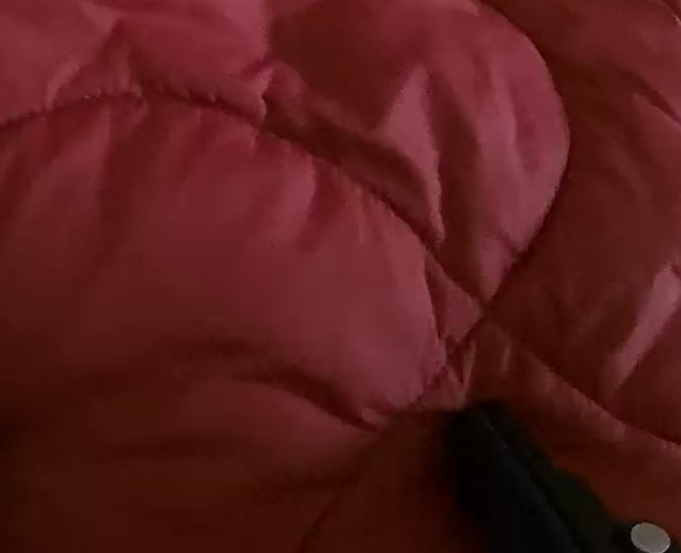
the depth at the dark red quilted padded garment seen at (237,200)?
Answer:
99 mm.
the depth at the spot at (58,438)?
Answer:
89 mm.
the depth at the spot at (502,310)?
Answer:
107 mm.
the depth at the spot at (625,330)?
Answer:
102 mm.
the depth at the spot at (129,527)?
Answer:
85 mm.
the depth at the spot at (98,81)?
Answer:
102 mm.
